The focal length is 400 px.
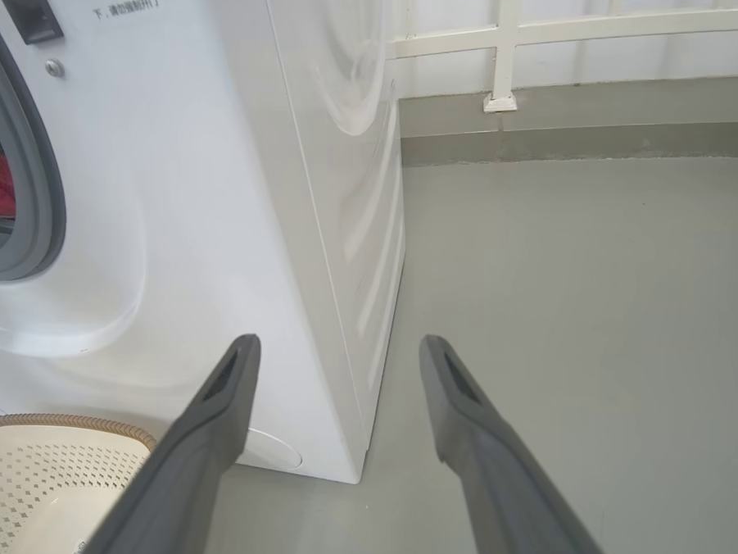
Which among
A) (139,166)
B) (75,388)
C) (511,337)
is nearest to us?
(139,166)

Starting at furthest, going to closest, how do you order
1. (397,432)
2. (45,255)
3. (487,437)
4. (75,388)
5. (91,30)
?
(397,432)
(75,388)
(45,255)
(91,30)
(487,437)

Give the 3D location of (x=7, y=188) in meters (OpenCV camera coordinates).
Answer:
(-0.332, -0.083, 0.329)

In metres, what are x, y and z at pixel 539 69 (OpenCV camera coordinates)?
(0.375, -0.461, 0.929)

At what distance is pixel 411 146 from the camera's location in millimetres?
860

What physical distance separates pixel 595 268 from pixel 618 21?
1.610ft

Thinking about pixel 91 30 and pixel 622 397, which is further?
pixel 622 397

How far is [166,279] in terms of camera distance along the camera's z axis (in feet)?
0.753

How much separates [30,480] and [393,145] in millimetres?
593

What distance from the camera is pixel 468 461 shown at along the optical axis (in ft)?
0.242

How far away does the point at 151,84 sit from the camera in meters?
0.149

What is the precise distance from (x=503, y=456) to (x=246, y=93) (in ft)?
0.497

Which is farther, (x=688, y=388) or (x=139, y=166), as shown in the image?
(x=688, y=388)

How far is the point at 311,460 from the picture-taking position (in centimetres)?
38.3

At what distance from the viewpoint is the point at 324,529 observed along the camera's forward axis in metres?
0.398

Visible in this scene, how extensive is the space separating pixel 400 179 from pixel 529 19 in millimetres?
501

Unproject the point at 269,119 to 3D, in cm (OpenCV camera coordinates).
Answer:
(-4.4, -7.0, 17.4)

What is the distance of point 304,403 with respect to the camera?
0.304m

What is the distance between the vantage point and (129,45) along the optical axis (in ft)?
0.458

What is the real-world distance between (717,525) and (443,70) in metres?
0.861

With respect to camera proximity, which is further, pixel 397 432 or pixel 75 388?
pixel 397 432

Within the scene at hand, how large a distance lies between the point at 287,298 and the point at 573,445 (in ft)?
1.240

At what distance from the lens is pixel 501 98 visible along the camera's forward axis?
0.869 m
